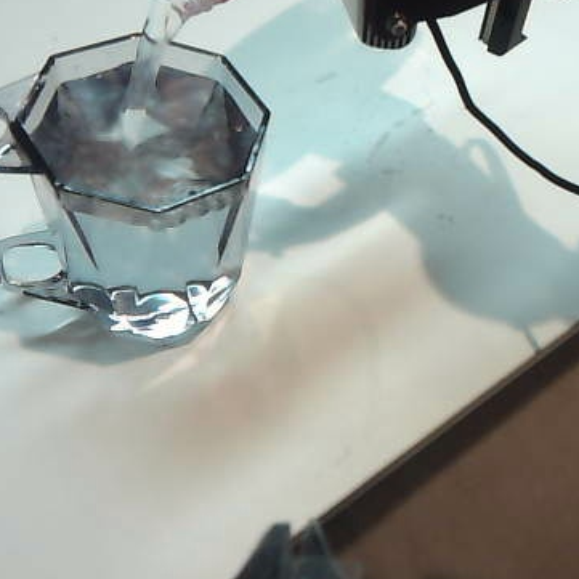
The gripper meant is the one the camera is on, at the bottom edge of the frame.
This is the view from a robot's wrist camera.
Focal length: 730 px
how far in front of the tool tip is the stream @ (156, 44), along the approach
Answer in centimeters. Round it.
20 cm
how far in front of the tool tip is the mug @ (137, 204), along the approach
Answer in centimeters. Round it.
14 cm
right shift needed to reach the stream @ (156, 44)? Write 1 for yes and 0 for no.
0
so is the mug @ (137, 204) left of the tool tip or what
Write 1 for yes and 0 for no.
1
